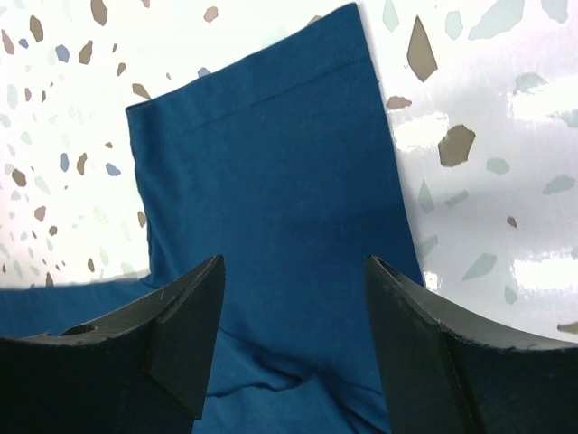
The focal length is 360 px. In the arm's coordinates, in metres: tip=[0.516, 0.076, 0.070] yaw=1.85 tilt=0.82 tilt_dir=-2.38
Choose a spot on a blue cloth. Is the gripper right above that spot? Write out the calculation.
Blue cloth: pixel (271, 181)
Going straight down, the gripper lands at: (335, 240)
Gap right in the image ≈ -0.039 m
Gap up in the image ≈ 0.032 m
Image right, in the arm's axes = (cos(yaw), sin(yaw)) = (cos(1.85), sin(1.85)) = (-0.276, 0.961)
Image up, in the arm's axes = (-sin(yaw), cos(yaw)) = (-0.961, -0.276)
Move = gap right × image right + gap up × image up = -0.039 × (-0.276, 0.961) + 0.032 × (-0.961, -0.276) = (-0.020, -0.046) m
Goal = tip + move = (0.516, 0.076) + (-0.020, -0.046) = (0.496, 0.030) m
Distance to move = √((-0.020)² + (-0.046)²) = 0.050 m
Lined up (within 0.02 m)? 0.050 ≥ 0.02, so no
